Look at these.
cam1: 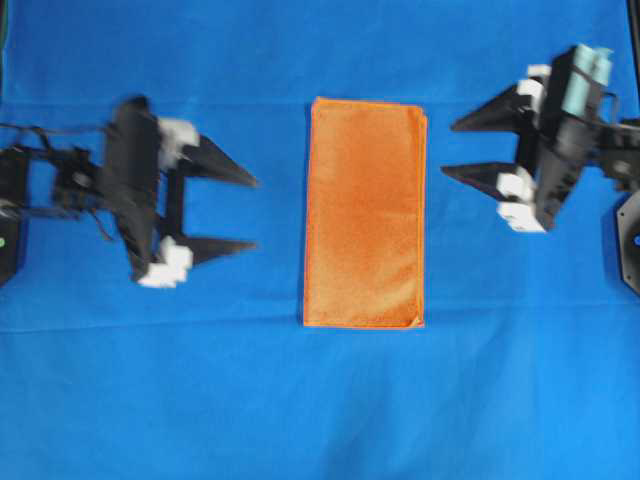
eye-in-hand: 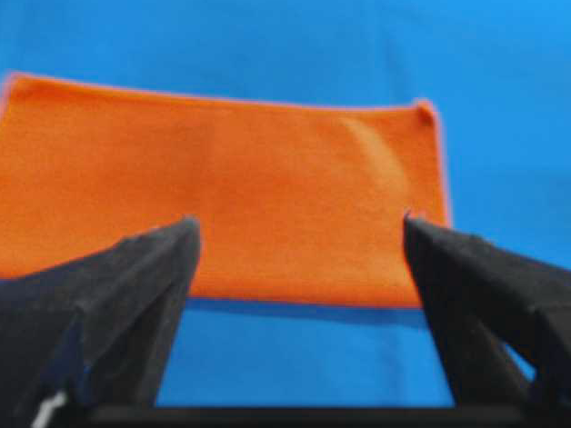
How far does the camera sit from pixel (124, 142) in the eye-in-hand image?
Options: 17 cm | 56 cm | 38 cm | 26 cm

38 cm

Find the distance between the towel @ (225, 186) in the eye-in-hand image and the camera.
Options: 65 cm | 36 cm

36 cm

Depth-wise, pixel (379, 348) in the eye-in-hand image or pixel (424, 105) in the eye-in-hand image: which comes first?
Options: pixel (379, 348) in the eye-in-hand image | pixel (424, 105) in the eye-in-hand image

pixel (379, 348) in the eye-in-hand image

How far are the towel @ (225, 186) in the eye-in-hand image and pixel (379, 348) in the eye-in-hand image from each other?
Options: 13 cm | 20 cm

13 cm

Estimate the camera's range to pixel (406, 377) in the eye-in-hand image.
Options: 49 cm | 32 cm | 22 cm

32 cm

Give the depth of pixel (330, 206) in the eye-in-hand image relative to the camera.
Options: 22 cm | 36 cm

36 cm

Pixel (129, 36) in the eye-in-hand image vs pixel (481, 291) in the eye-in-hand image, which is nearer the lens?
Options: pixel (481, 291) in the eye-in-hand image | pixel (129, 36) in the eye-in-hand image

pixel (481, 291) in the eye-in-hand image

